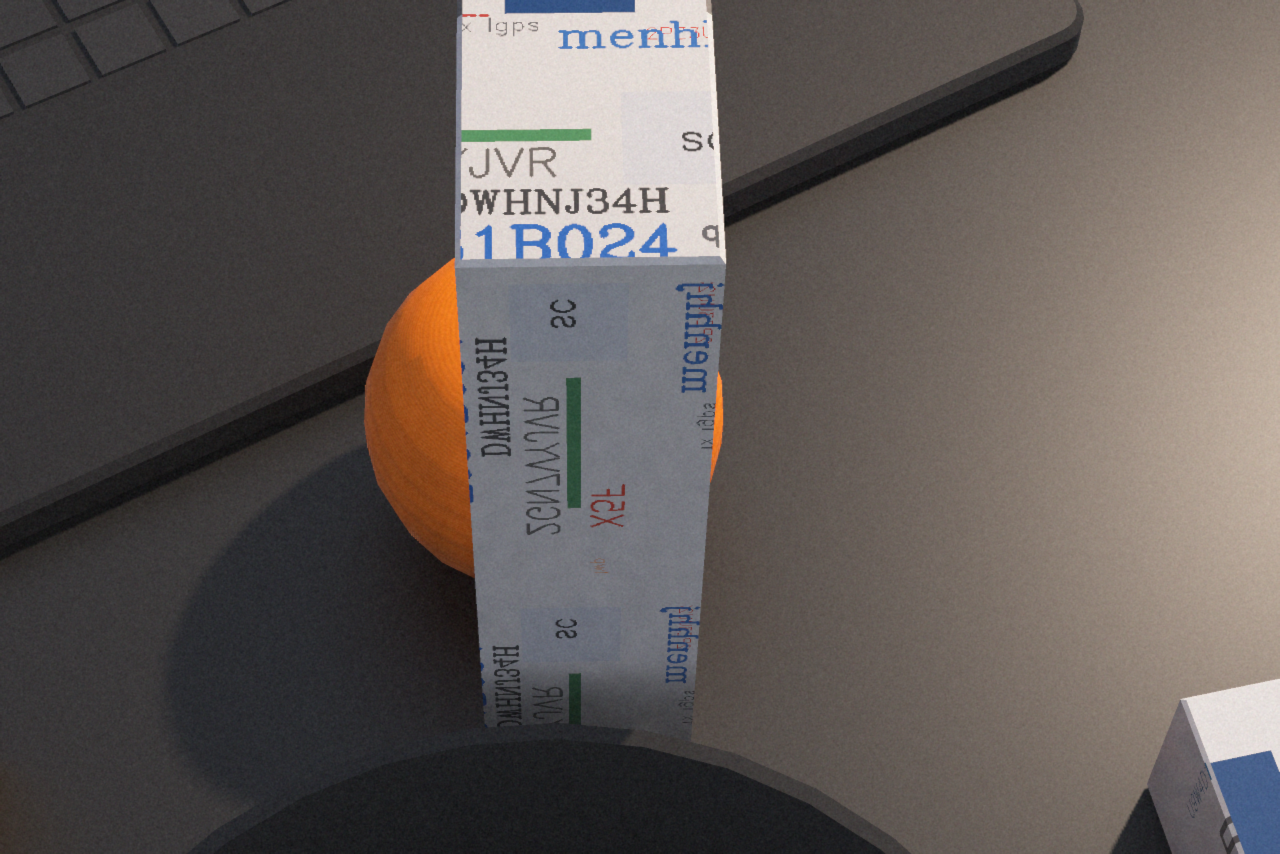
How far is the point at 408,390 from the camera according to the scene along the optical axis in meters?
0.538

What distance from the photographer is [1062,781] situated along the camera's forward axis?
55.7cm

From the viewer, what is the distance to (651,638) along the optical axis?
0.457m

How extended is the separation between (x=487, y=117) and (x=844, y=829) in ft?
0.453

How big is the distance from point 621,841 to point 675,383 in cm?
12.0

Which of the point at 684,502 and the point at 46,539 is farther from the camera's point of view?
the point at 46,539

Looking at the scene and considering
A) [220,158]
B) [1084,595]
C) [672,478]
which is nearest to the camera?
[672,478]

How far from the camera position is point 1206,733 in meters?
0.520

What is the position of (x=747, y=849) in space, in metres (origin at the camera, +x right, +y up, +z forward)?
(0.018, -0.072, 0.473)

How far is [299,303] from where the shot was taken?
603 millimetres

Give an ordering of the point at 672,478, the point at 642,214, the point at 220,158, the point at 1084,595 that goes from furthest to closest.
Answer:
the point at 220,158
the point at 1084,595
the point at 672,478
the point at 642,214

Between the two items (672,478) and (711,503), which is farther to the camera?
(711,503)

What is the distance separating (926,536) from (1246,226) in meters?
0.114

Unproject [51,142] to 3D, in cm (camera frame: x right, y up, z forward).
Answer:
(-13.3, 6.4, 62.6)

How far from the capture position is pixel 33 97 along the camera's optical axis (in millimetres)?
632

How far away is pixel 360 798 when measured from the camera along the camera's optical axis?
45.8 cm

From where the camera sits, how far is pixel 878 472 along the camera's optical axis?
1.956 ft

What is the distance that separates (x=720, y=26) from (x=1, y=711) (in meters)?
0.229

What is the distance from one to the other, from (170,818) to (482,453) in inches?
6.87

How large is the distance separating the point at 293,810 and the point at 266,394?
6.24 inches

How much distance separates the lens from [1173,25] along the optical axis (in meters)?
0.667

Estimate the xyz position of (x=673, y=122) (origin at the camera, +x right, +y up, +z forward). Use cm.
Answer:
(0.5, 4.2, 38.2)

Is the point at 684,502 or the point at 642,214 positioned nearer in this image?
the point at 642,214
